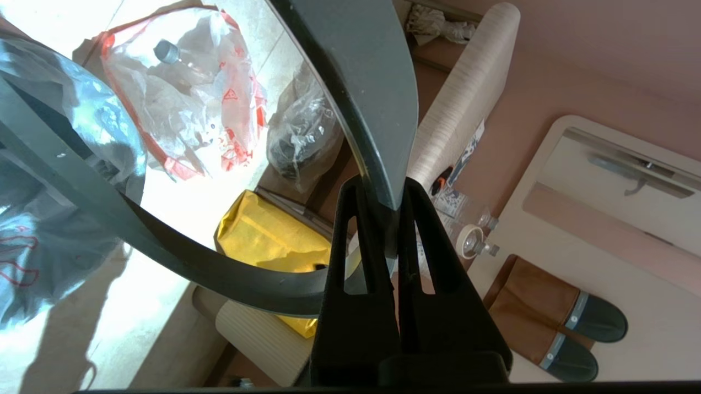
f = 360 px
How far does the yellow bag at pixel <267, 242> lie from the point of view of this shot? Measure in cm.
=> The z-distance from the camera to the yellow bag at pixel <267, 242> is 84.1 cm.
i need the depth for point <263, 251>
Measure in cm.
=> Point <263, 251> sits 84.5 cm from the camera.
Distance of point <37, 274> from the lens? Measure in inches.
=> Looking through the camera, point <37, 274> is about 12.2 in away.
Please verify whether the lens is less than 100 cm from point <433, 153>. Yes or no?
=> Yes.
